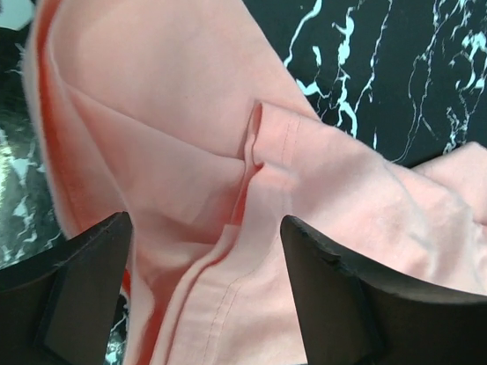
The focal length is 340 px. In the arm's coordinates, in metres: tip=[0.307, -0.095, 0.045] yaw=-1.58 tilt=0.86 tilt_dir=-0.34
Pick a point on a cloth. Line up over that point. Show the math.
Cloth: at (172, 120)
Spot straight below the gripper: (188, 217)
Gap right in the picture ≈ -0.006 m
Gap up in the picture ≈ 0.049 m
Picture right, in the arm's axes = (cos(yaw), sin(yaw)) = (cos(-1.58), sin(-1.58)) = (-0.009, -1.000)
Picture up, in the arm's axes = (-sin(yaw), cos(yaw)) = (1.000, -0.009)
Move = gap right × picture right + gap up × picture up = -0.006 × (-0.009, -1.000) + 0.049 × (1.000, -0.009) = (0.049, 0.006) m
New position = tip + move = (0.307, -0.095) + (0.049, 0.006) = (0.356, -0.089) m
Distance to move = √(0.049² + 0.006²) = 0.049 m
Lined up before moving (within 0.02 m)? 0.049 ≥ 0.02, so no
